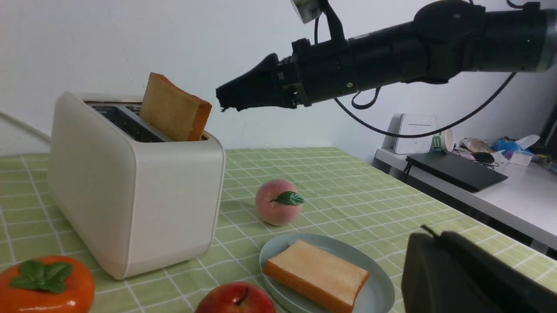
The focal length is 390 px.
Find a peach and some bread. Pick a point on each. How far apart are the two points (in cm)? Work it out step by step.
Peach: pixel (279, 200), depth: about 62.3 cm
Bread: pixel (308, 270), depth: about 49.4 cm
Gap in the image plane: about 8.3 cm
Depth gap = 62.3 - 49.4 = 12.9 cm
Distance = sqrt(gap in the image plane^2 + depth gap^2) = sqrt(8.3^2 + 12.9^2) = 15.3 cm
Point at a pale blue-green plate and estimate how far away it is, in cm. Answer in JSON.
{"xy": [376, 297], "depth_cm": 53.2}
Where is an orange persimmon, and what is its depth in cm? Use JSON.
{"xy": [47, 285], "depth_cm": 33.9}
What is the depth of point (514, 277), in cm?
8.7
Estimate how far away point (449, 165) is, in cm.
137.9
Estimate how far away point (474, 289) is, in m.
0.088
